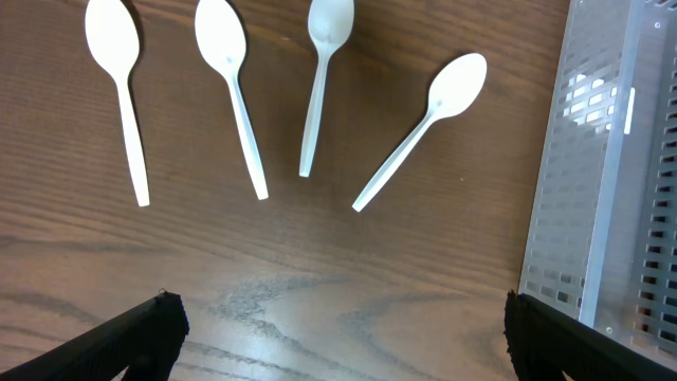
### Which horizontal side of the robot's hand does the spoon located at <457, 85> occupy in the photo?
Right

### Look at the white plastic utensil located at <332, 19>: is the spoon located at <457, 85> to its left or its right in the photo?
Right

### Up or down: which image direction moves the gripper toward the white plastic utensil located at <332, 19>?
Up

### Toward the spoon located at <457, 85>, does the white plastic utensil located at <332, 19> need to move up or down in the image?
Down

